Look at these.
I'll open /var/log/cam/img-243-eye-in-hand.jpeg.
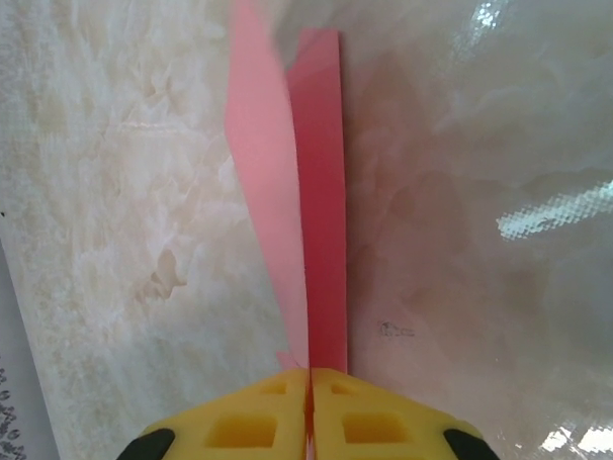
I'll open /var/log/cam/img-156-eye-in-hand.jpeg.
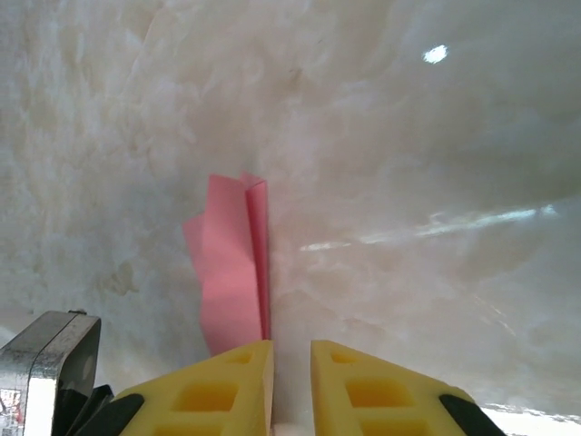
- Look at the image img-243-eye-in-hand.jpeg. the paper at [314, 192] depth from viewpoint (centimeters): 14
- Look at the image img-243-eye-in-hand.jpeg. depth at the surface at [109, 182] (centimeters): 29
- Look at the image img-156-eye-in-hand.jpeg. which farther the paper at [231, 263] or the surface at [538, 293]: paper at [231, 263]
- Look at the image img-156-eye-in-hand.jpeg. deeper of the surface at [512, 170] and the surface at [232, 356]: surface at [512, 170]
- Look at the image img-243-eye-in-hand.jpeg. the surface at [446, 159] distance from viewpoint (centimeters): 12
